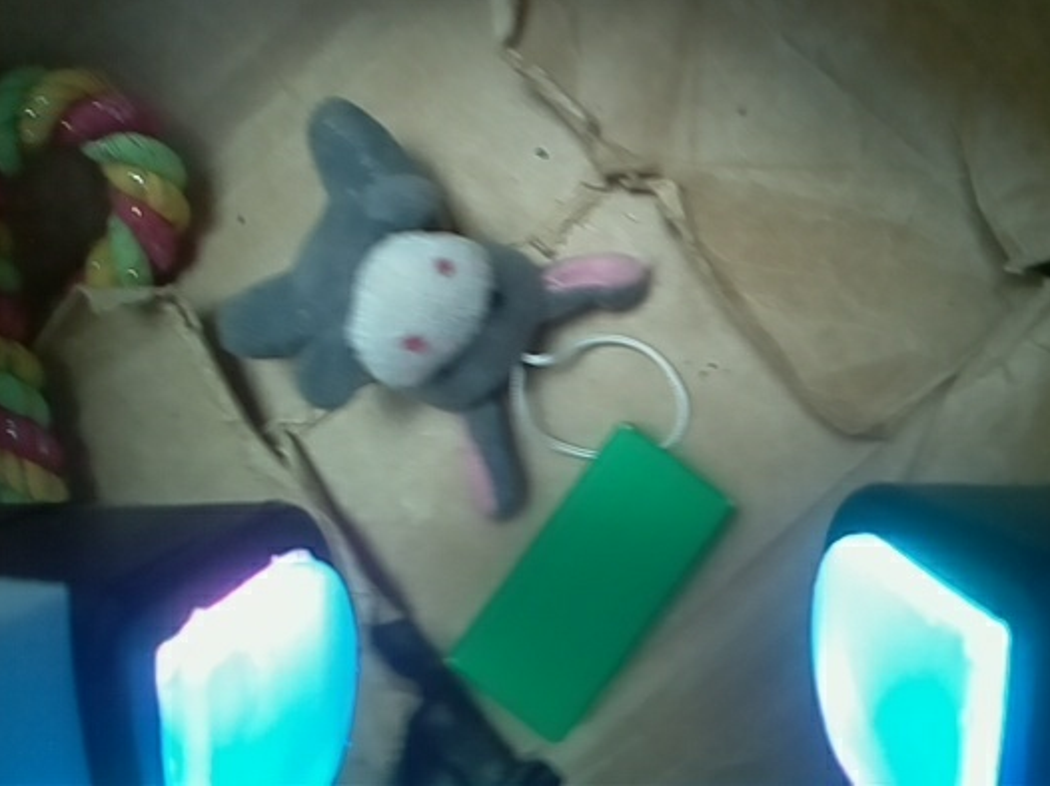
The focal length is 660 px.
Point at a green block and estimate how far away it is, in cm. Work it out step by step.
Location: (637, 525)
Edge pixels: (503, 705), (681, 465)
Span in pixels = √((681 - 503)² + (705 - 465)²) = 299 px
True span ≈ 6.1 cm
Depth = focal length · true span / span in pixels = 660 · 6.1 / 299 = 13.5 cm
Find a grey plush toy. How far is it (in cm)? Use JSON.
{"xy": [408, 306], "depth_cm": 12.0}
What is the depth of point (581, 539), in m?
0.13
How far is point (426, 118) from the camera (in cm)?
16.5
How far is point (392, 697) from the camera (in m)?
0.14
